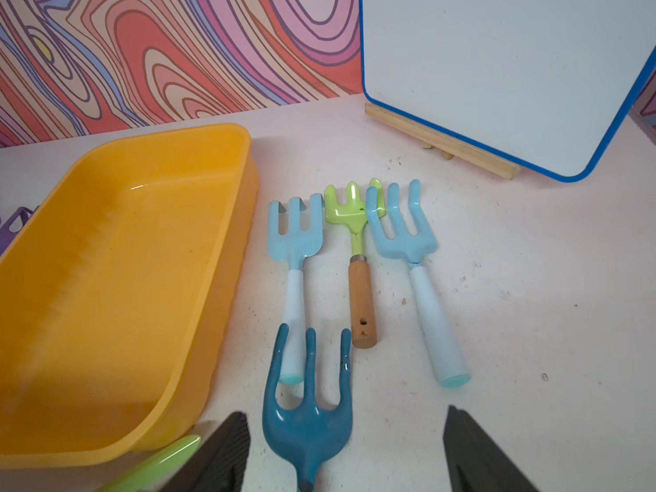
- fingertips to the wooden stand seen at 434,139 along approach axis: 32.1 centimeters
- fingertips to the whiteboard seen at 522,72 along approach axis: 24.7 centimeters
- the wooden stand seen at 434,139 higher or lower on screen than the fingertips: higher
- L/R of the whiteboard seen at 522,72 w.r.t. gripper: right
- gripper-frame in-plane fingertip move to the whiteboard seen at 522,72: right 15.2 centimeters / up 10.7 centimeters
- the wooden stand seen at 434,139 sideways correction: right 9.8 centimeters
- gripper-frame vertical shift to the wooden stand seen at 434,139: up 4.6 centimeters
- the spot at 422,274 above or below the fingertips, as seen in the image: above
